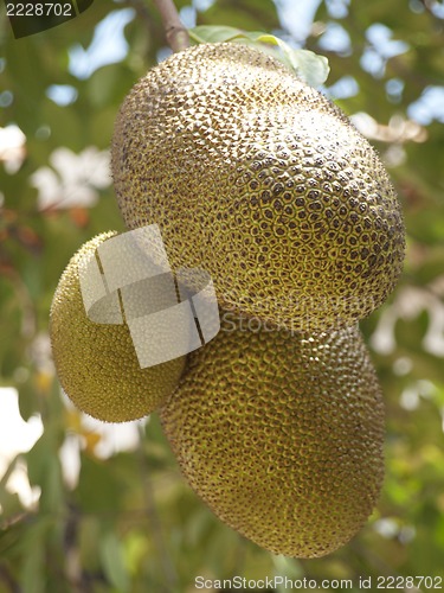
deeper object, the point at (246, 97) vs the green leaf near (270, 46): green leaf near (270, 46)
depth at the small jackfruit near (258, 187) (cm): 92.1
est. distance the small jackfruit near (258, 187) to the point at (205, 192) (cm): 5.0
